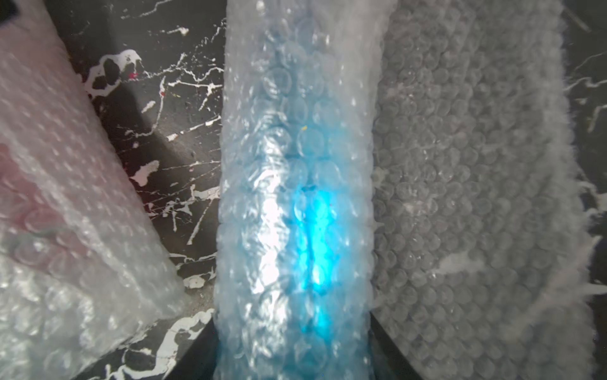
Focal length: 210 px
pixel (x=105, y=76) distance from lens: 5.6 in
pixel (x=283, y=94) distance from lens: 2.6 in
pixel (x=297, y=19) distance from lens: 2.6 in
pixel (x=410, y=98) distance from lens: 5.3 in
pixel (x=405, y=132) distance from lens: 5.3 in
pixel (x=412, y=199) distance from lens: 5.2 in
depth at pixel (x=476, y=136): 5.2 in
